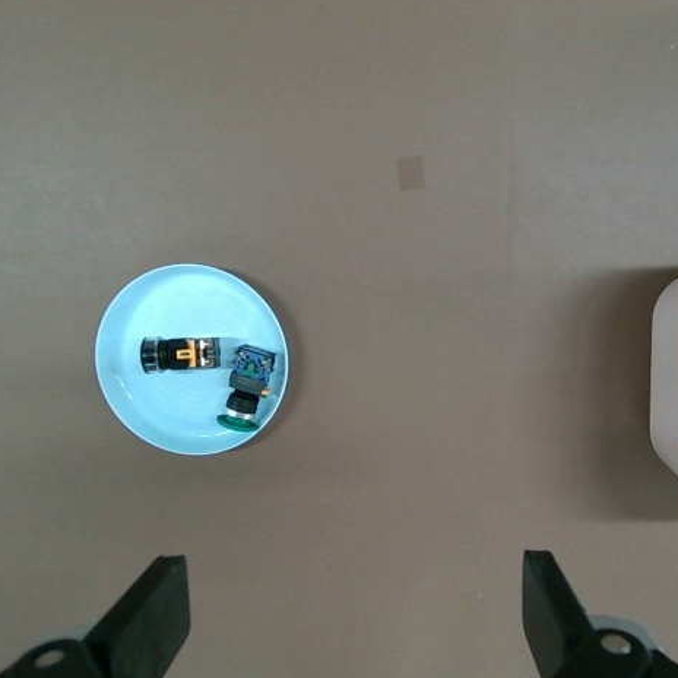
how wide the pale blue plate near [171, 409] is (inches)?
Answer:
around 7 in
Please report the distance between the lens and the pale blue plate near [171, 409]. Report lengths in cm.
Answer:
around 56 cm
